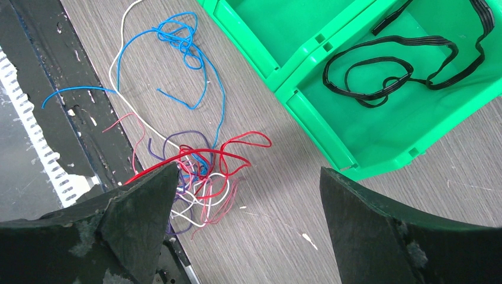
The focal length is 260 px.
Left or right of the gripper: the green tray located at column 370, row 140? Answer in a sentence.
The side of the gripper that the green tray located at column 370, row 140 is on is the right.
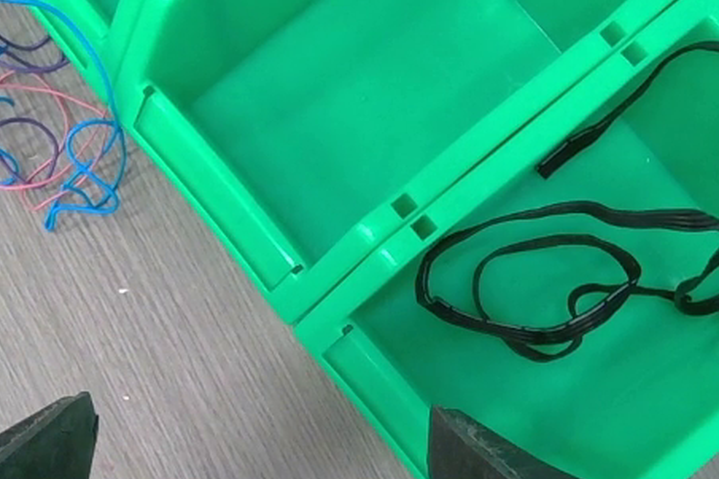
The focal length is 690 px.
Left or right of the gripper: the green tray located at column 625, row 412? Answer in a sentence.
The side of the gripper that the green tray located at column 625, row 412 is on is the right.
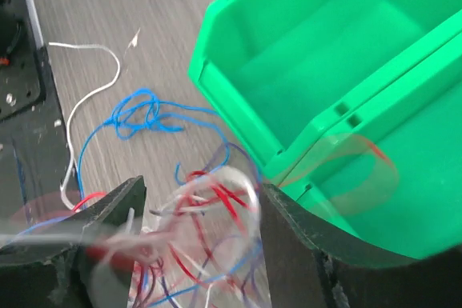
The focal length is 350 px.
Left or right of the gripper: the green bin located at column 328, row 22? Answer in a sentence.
The side of the gripper that the green bin located at column 328, row 22 is on is the right.
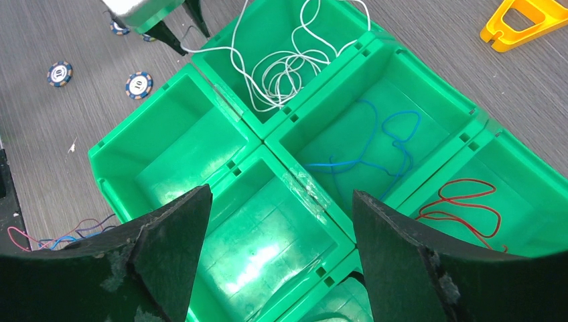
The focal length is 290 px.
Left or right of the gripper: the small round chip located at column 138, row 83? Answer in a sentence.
The side of the gripper that the small round chip located at column 138, row 83 is on is the left.
